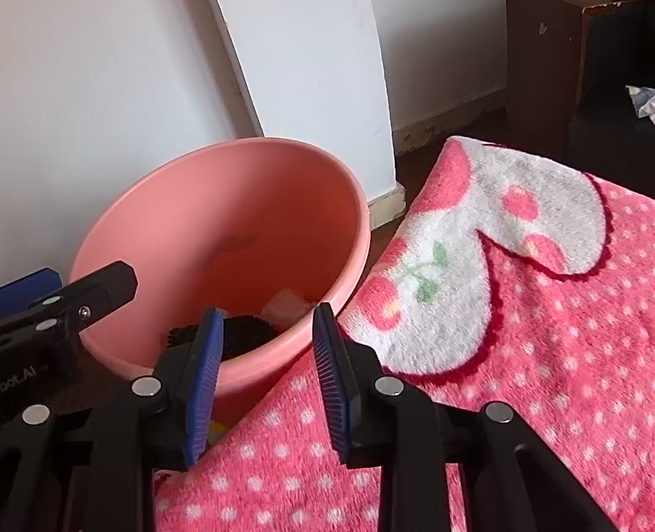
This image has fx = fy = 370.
What distance is the pink dotted blanket at (569, 366) from the camera at? Roughly is fine.
Roughly 17 cm.
Estimate depth: point (330, 363). Roughly is fine.
10 cm.
Find the distance between point (127, 181) and point (3, 381). Roughly is fine.
Around 74 cm, point to point.
What's the range from the camera to point (174, 73)? Roughly is fine.
Estimated at 59 cm.
